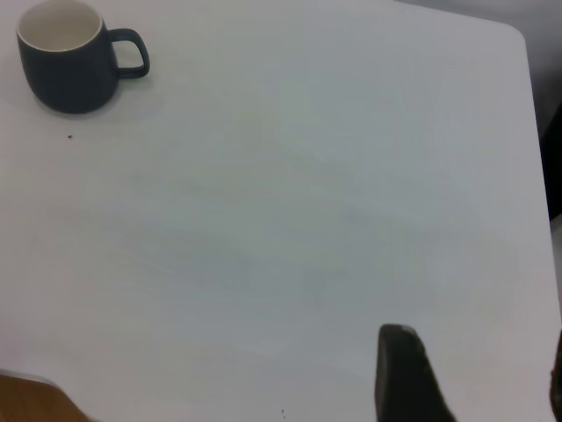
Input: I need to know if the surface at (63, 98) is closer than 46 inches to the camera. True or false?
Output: true
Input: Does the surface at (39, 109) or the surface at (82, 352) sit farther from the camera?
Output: the surface at (39, 109)
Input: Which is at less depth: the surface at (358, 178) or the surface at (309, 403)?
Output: the surface at (309, 403)
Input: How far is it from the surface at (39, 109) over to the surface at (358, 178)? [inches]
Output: 13.4 inches
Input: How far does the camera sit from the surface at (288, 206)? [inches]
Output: 21.0 inches
